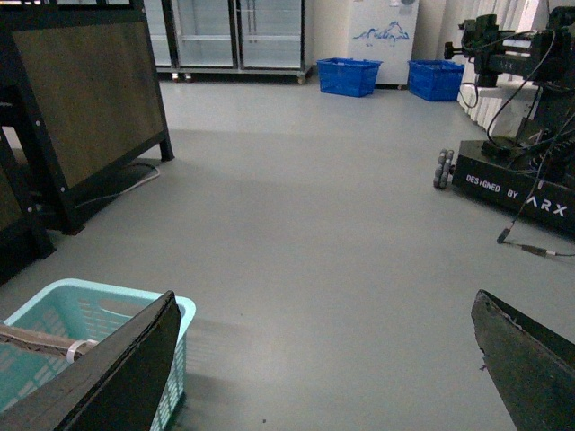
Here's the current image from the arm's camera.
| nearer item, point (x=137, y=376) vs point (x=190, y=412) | Point (x=137, y=376) |
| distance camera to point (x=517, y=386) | 3.2 in |
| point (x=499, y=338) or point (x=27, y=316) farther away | Point (x=27, y=316) |
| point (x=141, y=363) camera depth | 3.0 in |
